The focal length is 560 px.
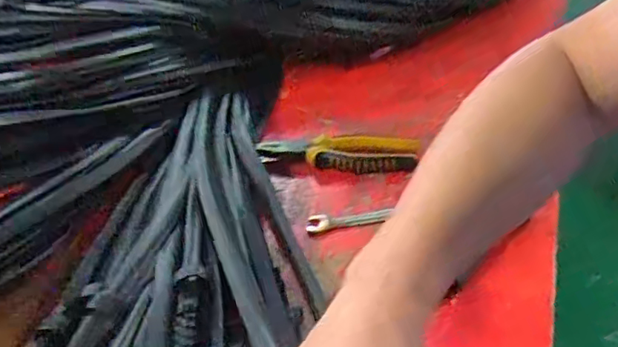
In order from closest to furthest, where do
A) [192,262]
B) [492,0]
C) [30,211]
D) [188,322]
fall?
[188,322] → [192,262] → [30,211] → [492,0]

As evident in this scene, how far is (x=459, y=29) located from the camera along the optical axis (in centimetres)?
100.1

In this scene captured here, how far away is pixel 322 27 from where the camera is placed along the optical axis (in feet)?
2.66

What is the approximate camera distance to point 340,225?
1.913 ft

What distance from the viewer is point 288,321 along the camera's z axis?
1.572 ft

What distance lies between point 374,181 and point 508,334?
230 mm

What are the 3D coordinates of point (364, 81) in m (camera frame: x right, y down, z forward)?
(0.091, -0.150, 0.912)

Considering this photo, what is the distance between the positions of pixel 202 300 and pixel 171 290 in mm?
27

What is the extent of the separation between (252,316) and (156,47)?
19.63 inches

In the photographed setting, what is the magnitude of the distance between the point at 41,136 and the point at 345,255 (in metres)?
0.46

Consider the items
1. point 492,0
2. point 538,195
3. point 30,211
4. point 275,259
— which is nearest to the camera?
point 538,195

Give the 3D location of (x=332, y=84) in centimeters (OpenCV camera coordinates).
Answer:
(3.8, -13.9, 87.5)

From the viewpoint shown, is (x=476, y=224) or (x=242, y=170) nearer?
(x=476, y=224)

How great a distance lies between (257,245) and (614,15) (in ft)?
1.22

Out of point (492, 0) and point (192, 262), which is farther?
point (492, 0)

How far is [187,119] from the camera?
71.2cm

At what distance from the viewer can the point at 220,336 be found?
0.45 meters

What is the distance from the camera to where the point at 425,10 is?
3.018ft

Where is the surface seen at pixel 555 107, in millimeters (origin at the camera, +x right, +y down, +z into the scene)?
(170, -46, 378)

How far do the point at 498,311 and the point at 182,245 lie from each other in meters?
0.29

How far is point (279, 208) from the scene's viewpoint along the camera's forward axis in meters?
0.62

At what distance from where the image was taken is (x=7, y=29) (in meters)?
1.15

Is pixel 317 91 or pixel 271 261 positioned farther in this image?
pixel 317 91
